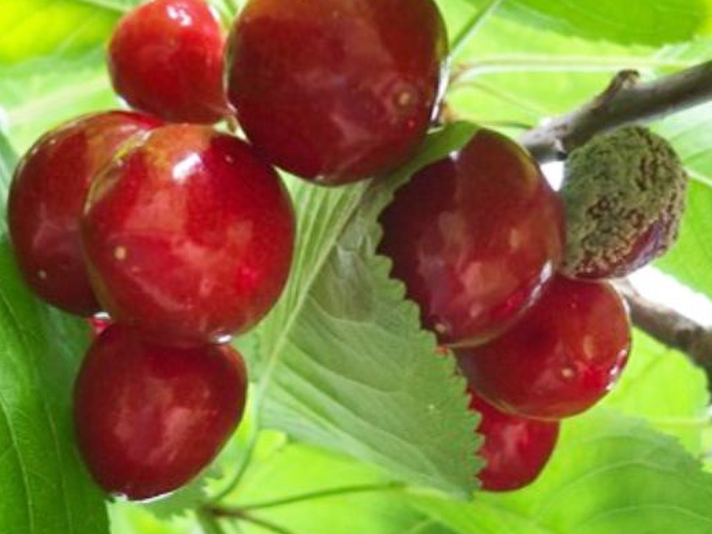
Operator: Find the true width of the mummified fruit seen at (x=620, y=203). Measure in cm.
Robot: Something like 1.3 cm.
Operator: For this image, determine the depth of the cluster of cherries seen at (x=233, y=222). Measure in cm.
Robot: Maybe 20.8 cm.
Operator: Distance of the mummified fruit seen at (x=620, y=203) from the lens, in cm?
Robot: That's 22.9 cm.
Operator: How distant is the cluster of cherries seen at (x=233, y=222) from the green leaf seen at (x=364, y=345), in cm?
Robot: Estimated: 2.0 cm.
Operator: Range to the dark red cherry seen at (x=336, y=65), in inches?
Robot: Its depth is about 8.1 in.
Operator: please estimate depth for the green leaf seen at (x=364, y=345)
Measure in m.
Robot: Its depth is about 0.218 m.
